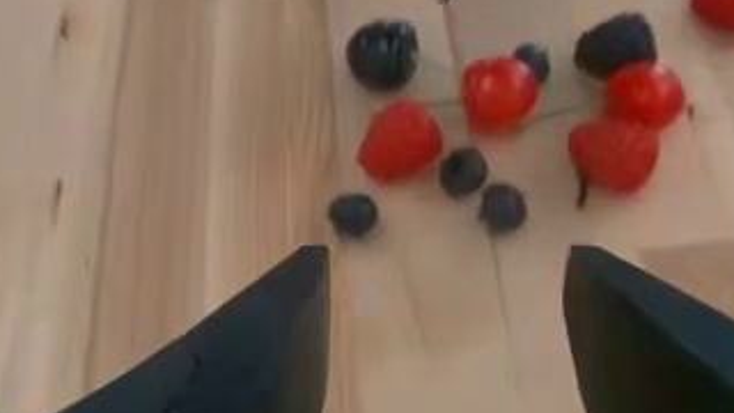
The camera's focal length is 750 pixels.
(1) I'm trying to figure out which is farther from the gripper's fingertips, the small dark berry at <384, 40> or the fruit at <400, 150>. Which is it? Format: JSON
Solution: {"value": "small dark berry"}
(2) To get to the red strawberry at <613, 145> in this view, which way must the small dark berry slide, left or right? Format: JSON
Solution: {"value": "right"}
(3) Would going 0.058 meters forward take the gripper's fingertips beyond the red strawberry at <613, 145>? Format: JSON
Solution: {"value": false}
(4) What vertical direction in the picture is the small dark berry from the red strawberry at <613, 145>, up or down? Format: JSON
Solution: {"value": "up"}
